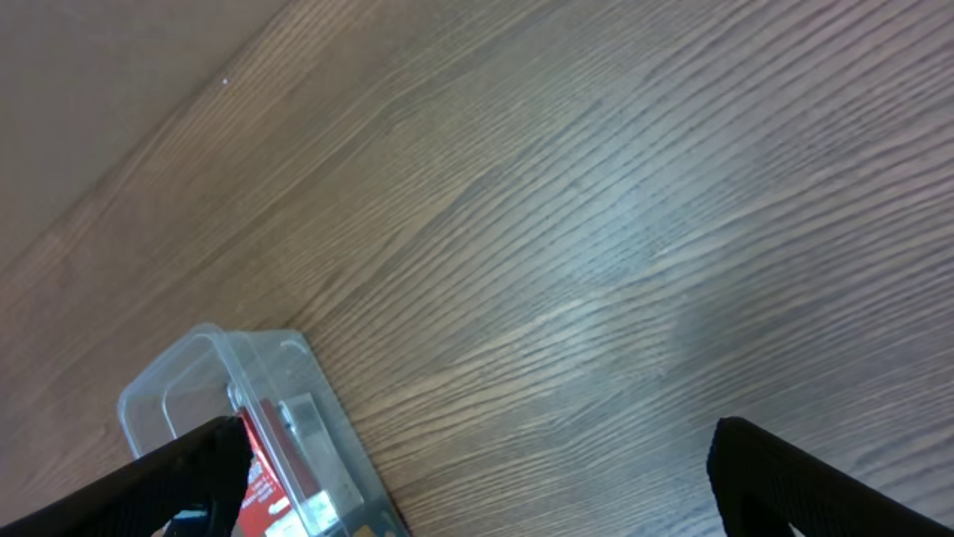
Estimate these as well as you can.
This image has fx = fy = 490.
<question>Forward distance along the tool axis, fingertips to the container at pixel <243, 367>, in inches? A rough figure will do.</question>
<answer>Looks like 9 in.</answer>
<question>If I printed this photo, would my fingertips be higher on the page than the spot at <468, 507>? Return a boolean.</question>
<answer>True.</answer>
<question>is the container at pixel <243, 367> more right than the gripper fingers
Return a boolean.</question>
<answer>False</answer>
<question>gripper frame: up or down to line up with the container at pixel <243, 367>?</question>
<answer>Move down.</answer>
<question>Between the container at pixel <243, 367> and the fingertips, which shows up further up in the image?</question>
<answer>The container at pixel <243, 367> is further up in the image.</answer>
